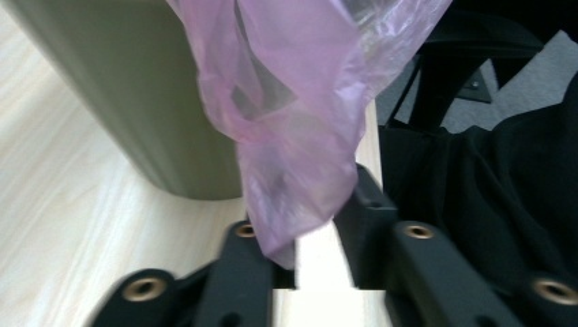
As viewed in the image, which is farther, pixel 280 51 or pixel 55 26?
pixel 55 26

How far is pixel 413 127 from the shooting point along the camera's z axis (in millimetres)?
567

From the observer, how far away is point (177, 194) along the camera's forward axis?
0.767ft

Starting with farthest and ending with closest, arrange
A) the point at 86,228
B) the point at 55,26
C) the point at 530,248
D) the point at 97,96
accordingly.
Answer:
the point at 530,248
the point at 86,228
the point at 97,96
the point at 55,26

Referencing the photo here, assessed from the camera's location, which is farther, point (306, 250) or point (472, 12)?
point (472, 12)

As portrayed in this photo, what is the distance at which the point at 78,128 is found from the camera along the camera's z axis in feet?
0.859

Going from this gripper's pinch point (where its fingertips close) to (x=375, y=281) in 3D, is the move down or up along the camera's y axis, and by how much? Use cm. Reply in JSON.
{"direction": "down", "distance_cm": 2.5}

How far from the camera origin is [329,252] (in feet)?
0.734

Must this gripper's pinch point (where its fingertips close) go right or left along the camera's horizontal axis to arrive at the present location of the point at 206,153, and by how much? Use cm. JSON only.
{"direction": "left", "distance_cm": 5.9}

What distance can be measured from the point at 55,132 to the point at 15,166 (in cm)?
3.9

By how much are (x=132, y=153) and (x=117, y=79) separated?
79 millimetres

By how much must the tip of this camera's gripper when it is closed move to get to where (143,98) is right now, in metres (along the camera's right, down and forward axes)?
(-0.076, -0.037, 0.021)

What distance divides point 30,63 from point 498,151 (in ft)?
1.683

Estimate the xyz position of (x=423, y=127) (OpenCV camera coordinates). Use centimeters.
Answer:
(27.8, -7.5, 61.1)

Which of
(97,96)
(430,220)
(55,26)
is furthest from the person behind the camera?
(430,220)

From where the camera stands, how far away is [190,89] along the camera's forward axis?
12.8cm

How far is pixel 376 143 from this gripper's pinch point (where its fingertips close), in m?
0.194

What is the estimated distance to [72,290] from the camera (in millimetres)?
192

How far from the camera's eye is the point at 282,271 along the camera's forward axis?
7.0cm

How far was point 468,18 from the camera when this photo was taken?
0.460 m

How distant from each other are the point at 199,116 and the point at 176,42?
43 millimetres

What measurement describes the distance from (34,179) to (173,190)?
0.111 metres

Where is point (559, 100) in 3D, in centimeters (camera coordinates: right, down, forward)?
(131.3, -30.9, 142.7)

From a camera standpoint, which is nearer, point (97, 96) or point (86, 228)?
point (97, 96)

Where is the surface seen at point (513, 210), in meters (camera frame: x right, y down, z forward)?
(0.215, 0.045, 0.281)

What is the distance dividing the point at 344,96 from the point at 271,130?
1.8 cm

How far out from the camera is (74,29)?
0.106 metres
